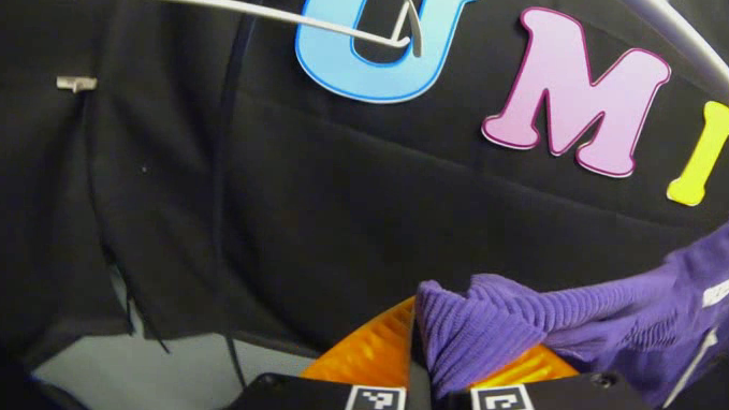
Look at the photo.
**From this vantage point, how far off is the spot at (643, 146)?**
It's 50.8 cm away.

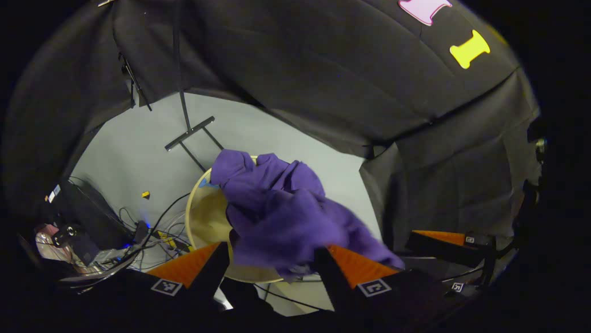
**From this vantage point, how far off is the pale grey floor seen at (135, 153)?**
It's 57.7 cm away.

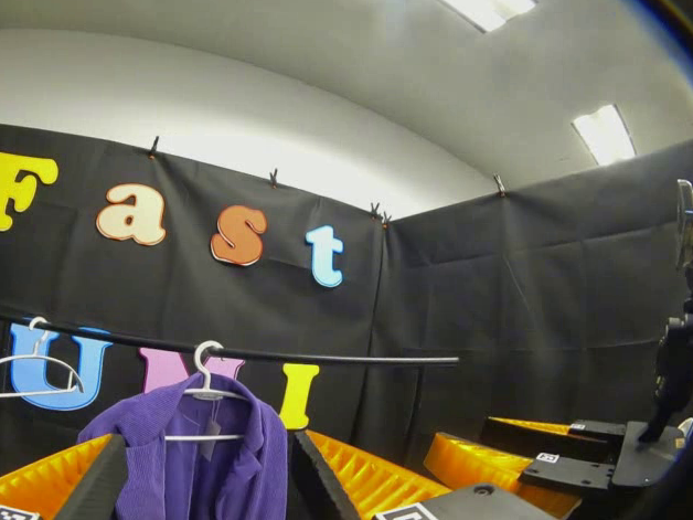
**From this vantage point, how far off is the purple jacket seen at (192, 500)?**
It's 48.9 cm away.

